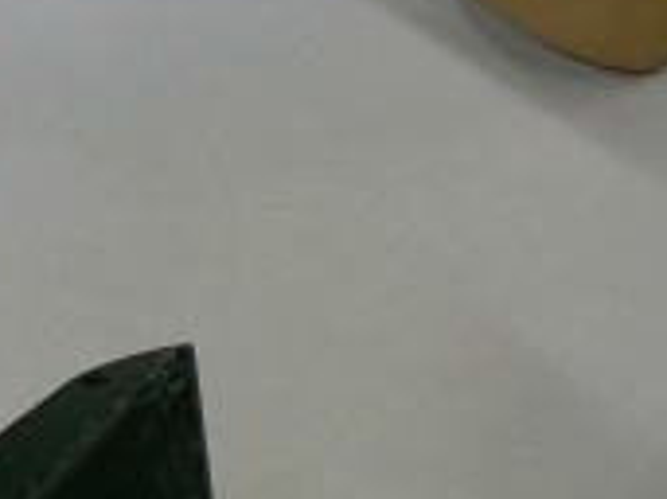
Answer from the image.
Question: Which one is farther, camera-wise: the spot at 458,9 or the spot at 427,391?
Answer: The spot at 458,9.

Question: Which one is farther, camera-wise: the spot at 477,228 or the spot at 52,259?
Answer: The spot at 52,259.

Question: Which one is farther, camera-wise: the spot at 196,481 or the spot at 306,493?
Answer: The spot at 306,493.

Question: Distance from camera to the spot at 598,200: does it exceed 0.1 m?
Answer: Yes.

